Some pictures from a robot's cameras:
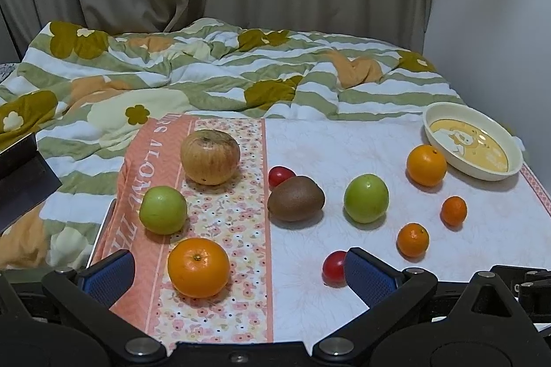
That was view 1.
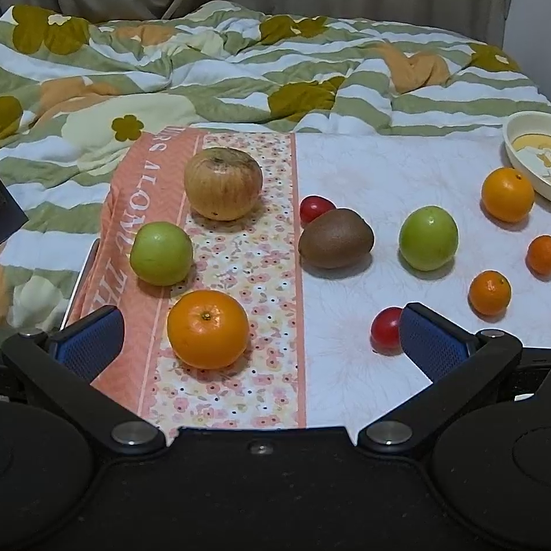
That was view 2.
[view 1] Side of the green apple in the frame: left.
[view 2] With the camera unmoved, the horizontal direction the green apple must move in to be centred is right.
